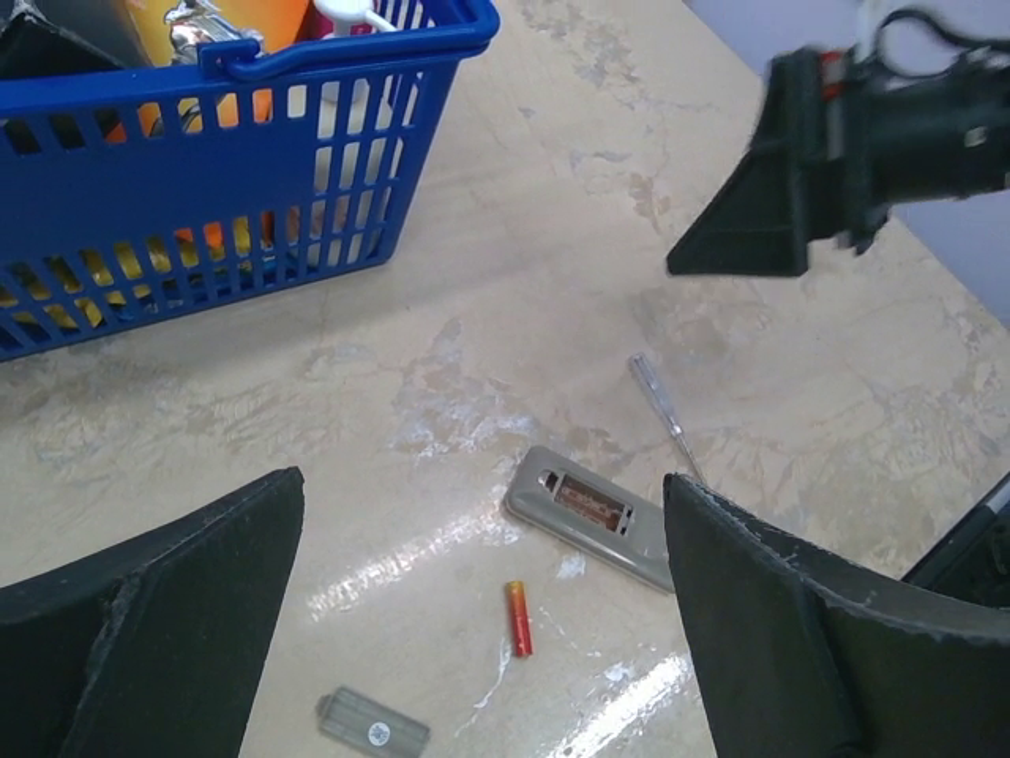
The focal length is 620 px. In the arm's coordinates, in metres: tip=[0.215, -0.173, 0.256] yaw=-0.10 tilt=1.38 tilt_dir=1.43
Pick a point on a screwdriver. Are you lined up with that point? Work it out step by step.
Screwdriver: pixel (639, 363)
Going straight down, the gripper lands at: (404, 638)
Offset right in the image ≈ 0.166 m
Offset up in the image ≈ 0.210 m
Image right, in the arm's axes = (cos(yaw), sin(yaw)) = (cos(-0.10), sin(-0.10)) = (0.995, -0.100)
Image up, in the arm's axes = (-sin(yaw), cos(yaw)) = (0.100, 0.995)
Move = offset right * image right + offset up * image up = 0.166 * (0.995, -0.100) + 0.210 * (0.100, 0.995) = (0.186, 0.192) m
New position = tip + move = (0.215, -0.173) + (0.186, 0.192) = (0.401, 0.019) m
Distance to move = sqrt(0.186^2 + 0.192^2) = 0.267 m
Lined up (within 0.02 m)? 0.267 >= 0.02, so no
